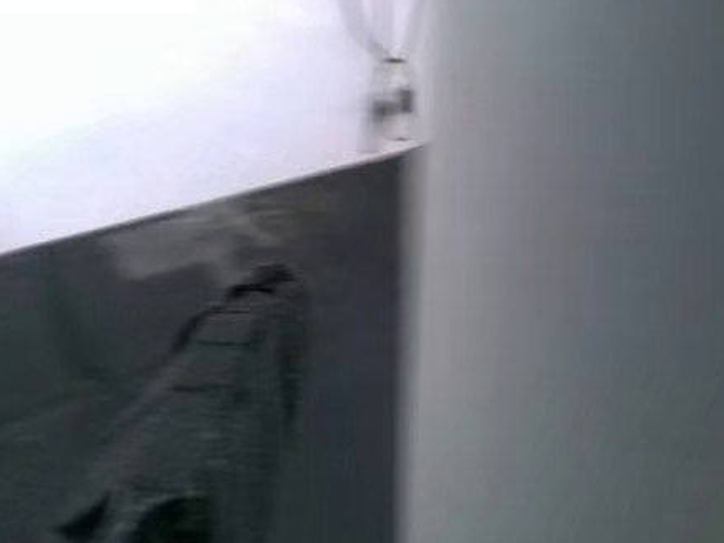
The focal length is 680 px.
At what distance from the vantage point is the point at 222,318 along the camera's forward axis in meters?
0.081

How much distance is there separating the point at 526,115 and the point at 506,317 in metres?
0.017

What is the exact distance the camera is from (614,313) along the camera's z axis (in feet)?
0.153

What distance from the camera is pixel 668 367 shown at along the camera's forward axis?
4.7cm

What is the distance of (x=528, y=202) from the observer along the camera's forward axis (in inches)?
1.80

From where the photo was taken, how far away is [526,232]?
4.7cm

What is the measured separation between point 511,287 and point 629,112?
1.6 centimetres

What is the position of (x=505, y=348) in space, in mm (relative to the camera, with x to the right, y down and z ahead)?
(11, 6, 53)

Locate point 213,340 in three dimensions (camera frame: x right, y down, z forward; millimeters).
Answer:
(-17, 8, 78)

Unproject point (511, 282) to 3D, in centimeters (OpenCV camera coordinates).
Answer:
(1.1, 0.1, 5.0)

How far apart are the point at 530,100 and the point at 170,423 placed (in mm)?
45

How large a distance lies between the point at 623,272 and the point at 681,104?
0.48 inches

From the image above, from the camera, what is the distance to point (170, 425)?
0.215 feet

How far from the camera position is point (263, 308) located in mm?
81

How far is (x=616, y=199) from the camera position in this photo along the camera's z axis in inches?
1.67

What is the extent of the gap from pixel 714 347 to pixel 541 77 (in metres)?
0.023

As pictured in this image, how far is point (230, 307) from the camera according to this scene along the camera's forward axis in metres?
0.087
